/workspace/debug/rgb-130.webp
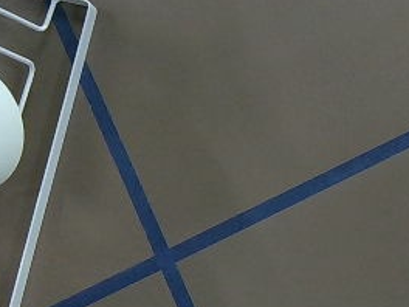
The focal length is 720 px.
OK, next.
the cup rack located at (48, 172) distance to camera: 48.9 cm
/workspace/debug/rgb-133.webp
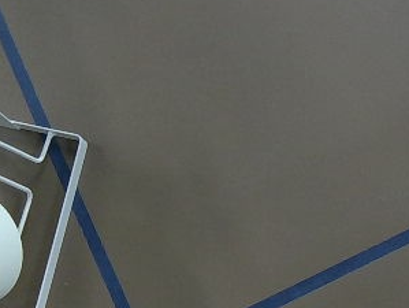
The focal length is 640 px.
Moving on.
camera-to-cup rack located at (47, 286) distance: 47.5 cm
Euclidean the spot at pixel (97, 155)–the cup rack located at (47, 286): 10.6 cm
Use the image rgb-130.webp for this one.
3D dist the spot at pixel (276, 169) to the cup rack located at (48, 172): 14.9 cm
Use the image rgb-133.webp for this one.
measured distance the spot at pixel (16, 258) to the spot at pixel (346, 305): 22.5 cm
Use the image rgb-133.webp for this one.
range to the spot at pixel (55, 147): 50.5 cm
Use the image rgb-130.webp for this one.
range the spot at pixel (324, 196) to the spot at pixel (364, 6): 12.8 cm
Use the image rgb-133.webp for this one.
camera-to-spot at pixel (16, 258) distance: 39.4 cm
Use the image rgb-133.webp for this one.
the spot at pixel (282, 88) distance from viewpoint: 49.4 cm
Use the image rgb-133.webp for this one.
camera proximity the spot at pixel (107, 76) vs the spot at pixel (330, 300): the spot at pixel (330, 300)
